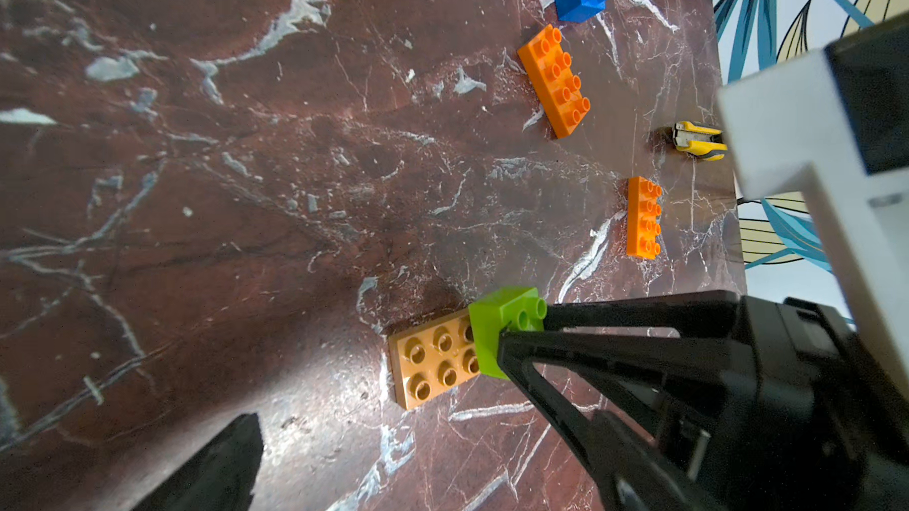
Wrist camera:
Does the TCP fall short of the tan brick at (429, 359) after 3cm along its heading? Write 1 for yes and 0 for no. 1
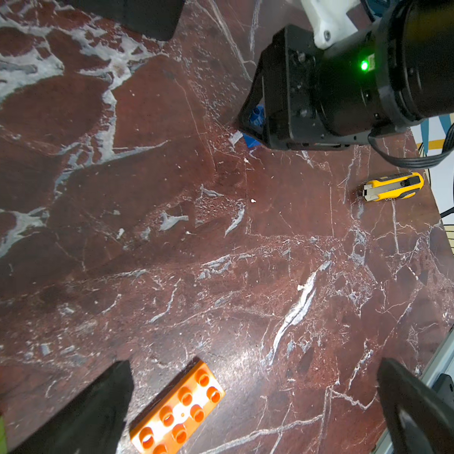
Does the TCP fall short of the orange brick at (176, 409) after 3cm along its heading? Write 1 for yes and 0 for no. 1
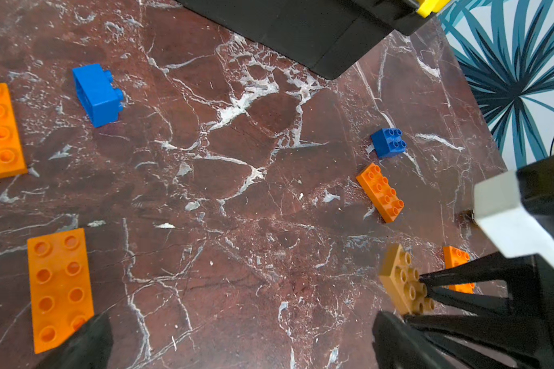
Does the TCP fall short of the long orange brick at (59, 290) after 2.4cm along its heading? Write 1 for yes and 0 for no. 1
